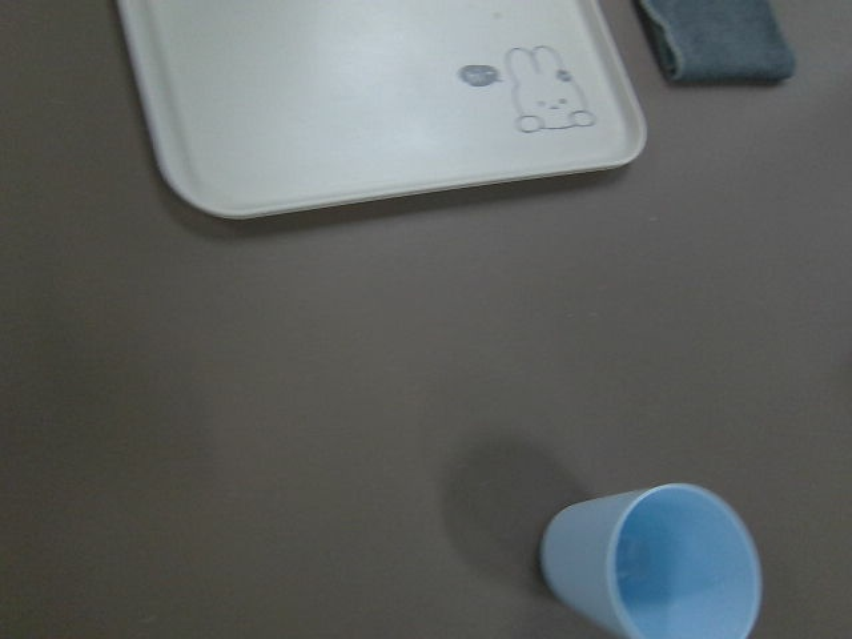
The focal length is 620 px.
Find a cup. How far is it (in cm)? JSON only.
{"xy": [658, 562], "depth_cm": 32.8}
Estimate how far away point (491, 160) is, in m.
0.396
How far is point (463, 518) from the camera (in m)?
0.343
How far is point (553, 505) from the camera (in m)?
0.353
